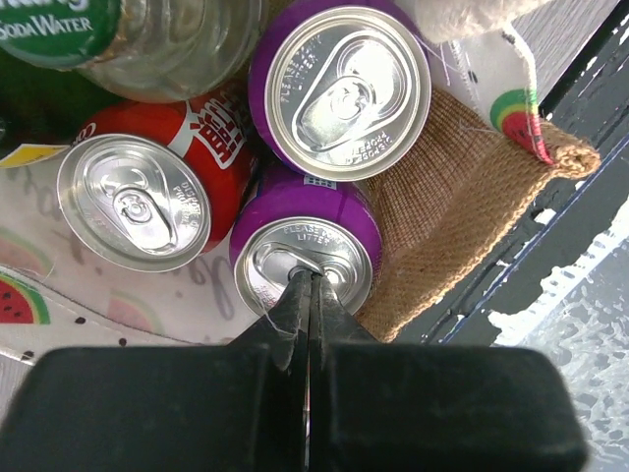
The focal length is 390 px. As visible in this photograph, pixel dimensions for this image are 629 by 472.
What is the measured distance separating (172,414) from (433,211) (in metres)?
0.12

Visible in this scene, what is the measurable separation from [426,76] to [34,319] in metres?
0.16

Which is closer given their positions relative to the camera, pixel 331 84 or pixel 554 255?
pixel 331 84

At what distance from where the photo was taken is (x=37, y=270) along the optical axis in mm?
151

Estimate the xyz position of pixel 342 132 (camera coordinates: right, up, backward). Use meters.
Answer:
(0.009, 0.034, -0.125)

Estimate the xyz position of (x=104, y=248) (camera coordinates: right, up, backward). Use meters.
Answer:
(-0.077, -0.004, -0.140)

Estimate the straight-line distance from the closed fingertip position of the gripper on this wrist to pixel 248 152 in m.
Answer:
0.06

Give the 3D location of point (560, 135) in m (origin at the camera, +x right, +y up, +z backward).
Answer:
(0.064, 0.027, -0.099)

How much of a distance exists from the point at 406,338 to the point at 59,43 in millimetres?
329

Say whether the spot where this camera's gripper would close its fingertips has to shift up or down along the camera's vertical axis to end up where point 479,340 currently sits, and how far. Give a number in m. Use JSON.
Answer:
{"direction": "down", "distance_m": 0.077}

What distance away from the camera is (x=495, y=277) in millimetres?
311

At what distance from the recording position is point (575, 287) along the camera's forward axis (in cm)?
32.1

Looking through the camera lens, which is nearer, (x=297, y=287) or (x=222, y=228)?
(x=297, y=287)

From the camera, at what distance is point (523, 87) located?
9.3 cm

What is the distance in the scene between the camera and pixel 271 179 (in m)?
0.15

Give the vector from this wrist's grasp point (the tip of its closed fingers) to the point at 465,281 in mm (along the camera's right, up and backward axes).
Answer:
(126, -19, -165)

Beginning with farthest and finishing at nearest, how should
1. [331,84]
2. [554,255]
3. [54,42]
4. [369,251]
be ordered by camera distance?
[554,255] → [369,251] → [331,84] → [54,42]

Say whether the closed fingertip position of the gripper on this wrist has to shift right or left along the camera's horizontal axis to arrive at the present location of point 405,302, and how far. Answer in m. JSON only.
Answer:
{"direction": "right", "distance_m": 0.032}

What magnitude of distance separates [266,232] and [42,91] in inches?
3.35

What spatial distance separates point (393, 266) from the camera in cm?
14.3

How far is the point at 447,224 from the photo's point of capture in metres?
0.12

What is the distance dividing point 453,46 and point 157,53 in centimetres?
8.2

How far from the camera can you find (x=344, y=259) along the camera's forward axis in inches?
5.47

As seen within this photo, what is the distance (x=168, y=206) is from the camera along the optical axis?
135 mm

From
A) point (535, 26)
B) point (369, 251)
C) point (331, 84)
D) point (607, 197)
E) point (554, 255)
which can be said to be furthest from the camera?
point (554, 255)

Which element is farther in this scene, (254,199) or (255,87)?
(254,199)

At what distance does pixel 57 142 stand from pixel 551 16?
0.26m
